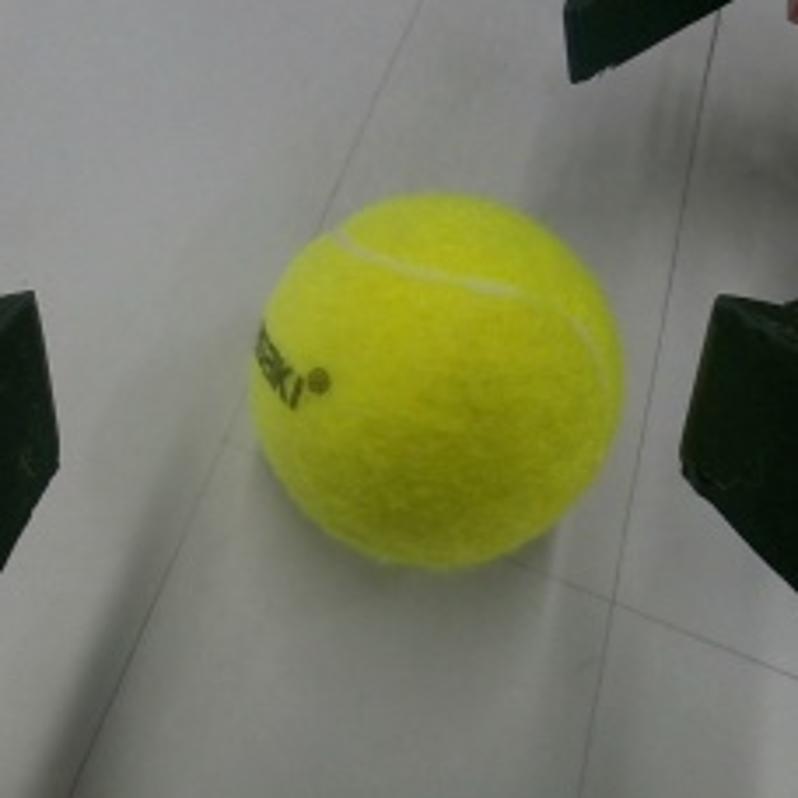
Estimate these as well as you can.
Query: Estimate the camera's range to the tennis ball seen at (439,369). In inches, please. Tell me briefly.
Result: Along the camera's viewing axis, the tennis ball seen at (439,369) is 4.4 in out.
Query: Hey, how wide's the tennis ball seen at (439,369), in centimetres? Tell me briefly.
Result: The breadth of the tennis ball seen at (439,369) is about 6.2 cm.
